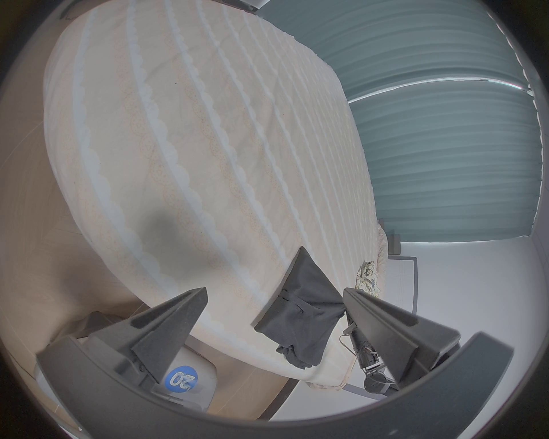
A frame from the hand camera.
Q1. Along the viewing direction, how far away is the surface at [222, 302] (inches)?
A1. 7 in.

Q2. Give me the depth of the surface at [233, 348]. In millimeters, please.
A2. 170 mm.

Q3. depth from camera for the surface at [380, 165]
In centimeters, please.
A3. 129 cm.

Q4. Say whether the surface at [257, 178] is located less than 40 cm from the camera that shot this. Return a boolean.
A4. True

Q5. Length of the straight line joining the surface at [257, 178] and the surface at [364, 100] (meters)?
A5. 1.58 m.

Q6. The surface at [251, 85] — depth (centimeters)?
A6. 21 cm.

